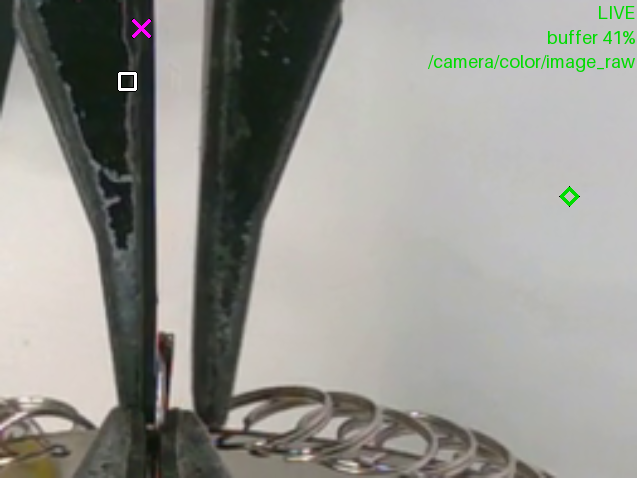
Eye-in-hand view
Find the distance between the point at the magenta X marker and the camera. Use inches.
About 4.9 inches

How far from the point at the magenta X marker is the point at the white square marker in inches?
About 0.3 inches

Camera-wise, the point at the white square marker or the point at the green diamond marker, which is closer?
The point at the white square marker

